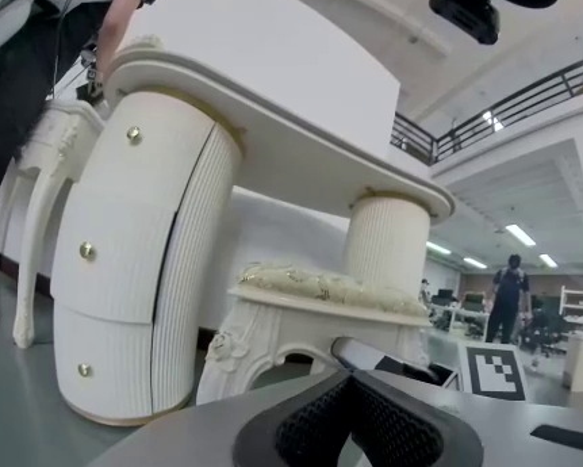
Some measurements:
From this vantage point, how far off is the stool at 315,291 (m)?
About 0.192 m from the camera.
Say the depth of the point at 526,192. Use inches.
The depth is 71.8 in.
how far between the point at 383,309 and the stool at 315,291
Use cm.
About 8.4 cm.
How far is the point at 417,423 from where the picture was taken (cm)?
That's 4.1 cm.
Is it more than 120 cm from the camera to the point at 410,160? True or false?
True
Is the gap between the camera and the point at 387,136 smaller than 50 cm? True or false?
False
